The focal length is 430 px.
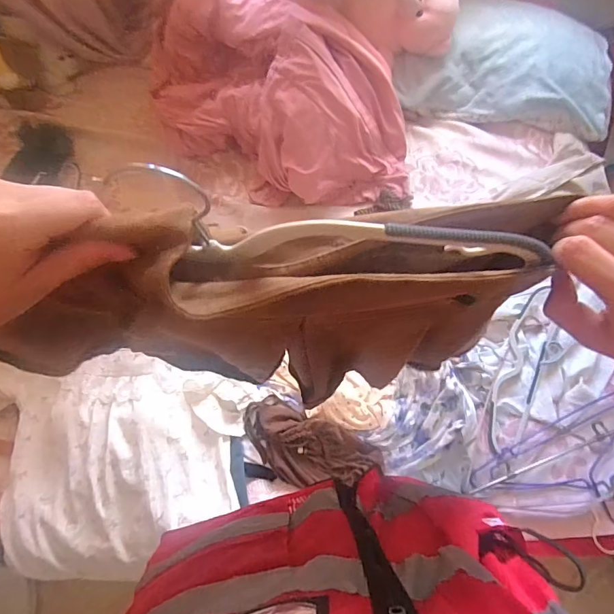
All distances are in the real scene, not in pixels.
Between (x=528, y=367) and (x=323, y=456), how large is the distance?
0.487m

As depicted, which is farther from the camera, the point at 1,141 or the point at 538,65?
the point at 1,141

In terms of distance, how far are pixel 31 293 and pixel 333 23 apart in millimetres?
1028

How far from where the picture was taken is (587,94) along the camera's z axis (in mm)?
1065

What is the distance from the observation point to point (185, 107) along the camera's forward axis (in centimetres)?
117.5

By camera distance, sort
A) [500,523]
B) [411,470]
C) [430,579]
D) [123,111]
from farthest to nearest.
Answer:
[123,111]
[411,470]
[500,523]
[430,579]

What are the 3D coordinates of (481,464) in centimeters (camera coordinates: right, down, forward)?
(36.4, 32.5, 89.6)

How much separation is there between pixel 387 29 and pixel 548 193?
2.020ft

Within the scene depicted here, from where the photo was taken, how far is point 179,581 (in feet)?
1.179

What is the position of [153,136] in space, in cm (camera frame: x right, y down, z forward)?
(-41.7, -46.6, 117.3)

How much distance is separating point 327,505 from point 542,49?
48.53 inches

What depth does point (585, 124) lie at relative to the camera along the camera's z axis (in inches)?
43.66

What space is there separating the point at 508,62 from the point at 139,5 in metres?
1.028

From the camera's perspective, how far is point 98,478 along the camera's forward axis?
2.878 ft

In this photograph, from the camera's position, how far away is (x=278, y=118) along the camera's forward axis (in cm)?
99.0

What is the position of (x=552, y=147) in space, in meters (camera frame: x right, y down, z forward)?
(0.670, -0.434, 1.139)

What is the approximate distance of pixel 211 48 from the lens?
1121 mm

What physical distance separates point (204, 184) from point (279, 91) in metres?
0.326

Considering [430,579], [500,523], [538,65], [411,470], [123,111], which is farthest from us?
[123,111]

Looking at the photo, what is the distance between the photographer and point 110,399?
35.99 inches

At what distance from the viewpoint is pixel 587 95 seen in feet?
3.484

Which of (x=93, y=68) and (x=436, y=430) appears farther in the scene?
(x=93, y=68)

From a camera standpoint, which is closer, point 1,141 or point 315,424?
point 315,424
